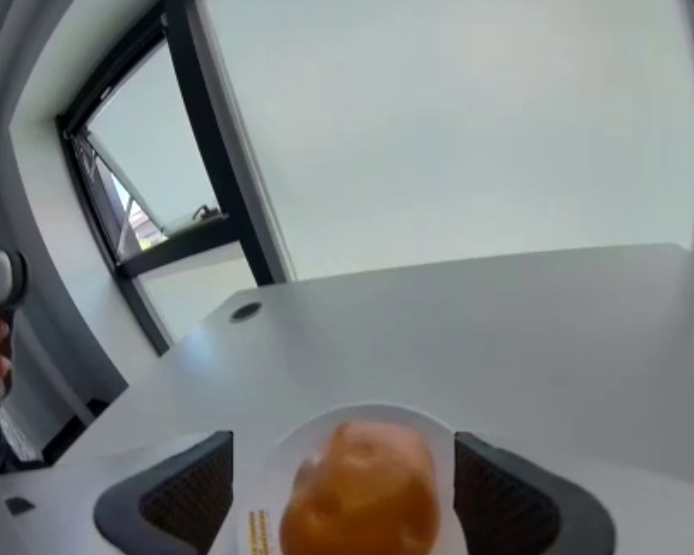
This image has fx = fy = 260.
Q1. How far away does the spot at [549, 305] sit from the point where this was shot? (in millimeters)
A1. roughly 260 millimetres

Q2. Now find how far the spot at [278, 96] is from the spot at [247, 86]. (in millimeters)
A2. roughly 117 millimetres

Q3. Distance of the spot at [398, 71] from the lens? (in millimeters)
A3. roughly 613 millimetres

Q4. Range to the spot at [441, 480]? (in millimeters)
A4. roughly 129 millimetres

Q5. From the camera's point of view, how much farther is the spot at [384, 256] than the spot at [470, 408]? (in millimeters)
A5. roughly 678 millimetres

Q6. Along the viewing direction, how far away is the spot at [247, 86]? (in millimeters)
A6. roughly 700 millimetres

Q7. Is distance camera to the spot at [278, 96] smaller than 300 millimetres?
A7. no

